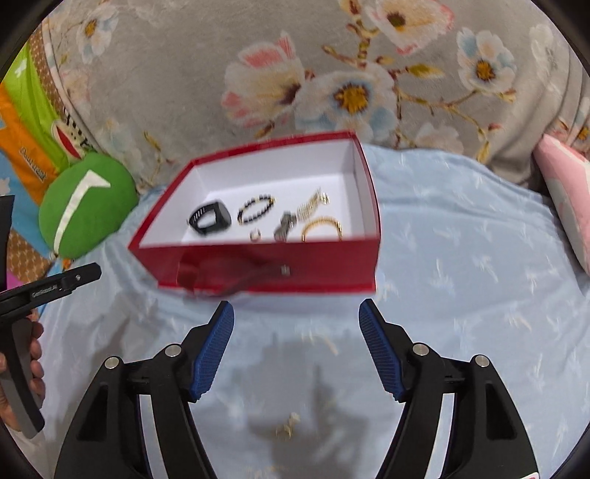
Measured from the camera, the spot at (180, 293) is 30.1 centimetres away.
Measured from the camera, the spot at (301, 405) is 17.8 centimetres away.
Measured from the camera, the spot at (344, 298) is 25.9 centimetres away.
Measured from the camera, the spot at (324, 159) is 39.0 centimetres away.
Measured from the camera, the spot at (273, 289) is 27.8 centimetres away.
